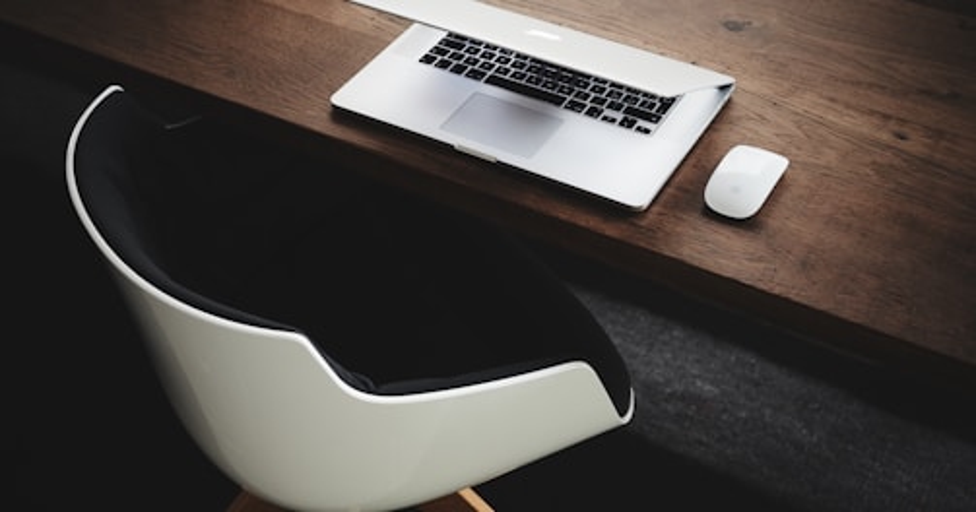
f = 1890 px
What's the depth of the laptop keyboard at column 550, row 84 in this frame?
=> 199.9 centimeters
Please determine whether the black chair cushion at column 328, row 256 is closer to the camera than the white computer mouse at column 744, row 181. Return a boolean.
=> false
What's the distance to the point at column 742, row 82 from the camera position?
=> 203.5 centimeters
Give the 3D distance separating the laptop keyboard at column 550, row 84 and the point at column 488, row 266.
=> 21.8 centimeters
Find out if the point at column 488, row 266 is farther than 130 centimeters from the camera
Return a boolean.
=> true
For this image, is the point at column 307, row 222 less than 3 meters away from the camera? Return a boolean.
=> true
